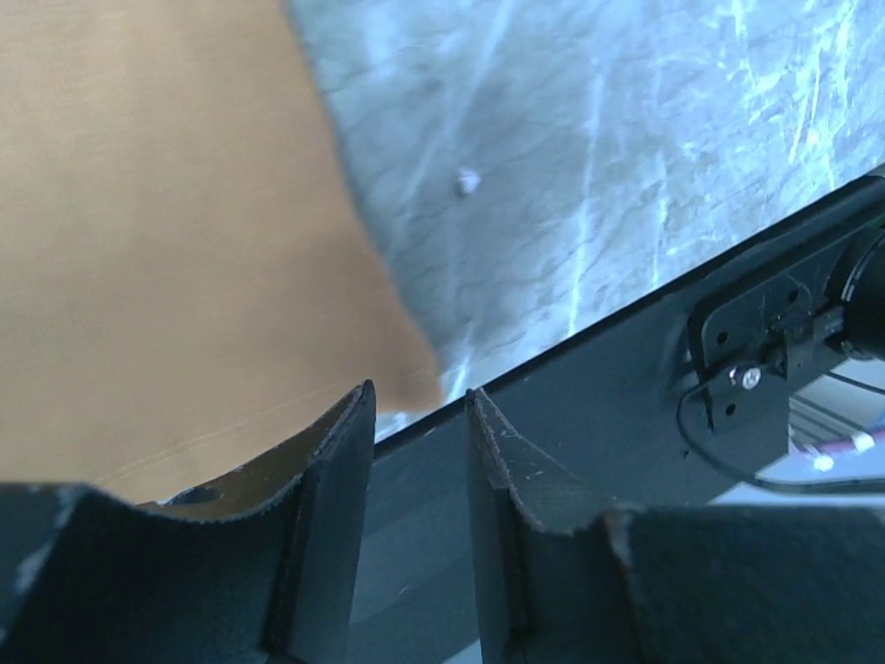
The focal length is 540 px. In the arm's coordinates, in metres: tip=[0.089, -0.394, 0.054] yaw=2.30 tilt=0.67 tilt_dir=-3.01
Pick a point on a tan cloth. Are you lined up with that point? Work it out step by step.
Tan cloth: pixel (198, 296)
Spot straight below the gripper: (375, 350)
Offset right in the image ≈ -0.054 m
Offset up in the image ≈ 0.024 m
Image right, in the arm's axes = (cos(yaw), sin(yaw)) = (cos(2.30), sin(2.30)) = (-0.666, 0.746)
Image up, in the arm's axes = (-sin(yaw), cos(yaw)) = (-0.746, -0.666)
Move = offset right × image right + offset up × image up = -0.054 × (-0.666, 0.746) + 0.024 × (-0.746, -0.666) = (0.018, -0.056) m
Goal = tip + move = (0.089, -0.394) + (0.018, -0.056) = (0.107, -0.450) m
Length of the move = √(0.018² + (-0.056)²) = 0.059 m
Lined up (within 0.02 m)? 0.059 ≥ 0.02, so no
